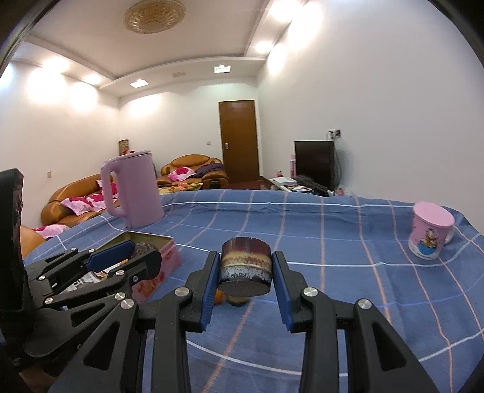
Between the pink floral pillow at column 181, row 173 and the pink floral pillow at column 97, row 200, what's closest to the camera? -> pink floral pillow at column 97, row 200
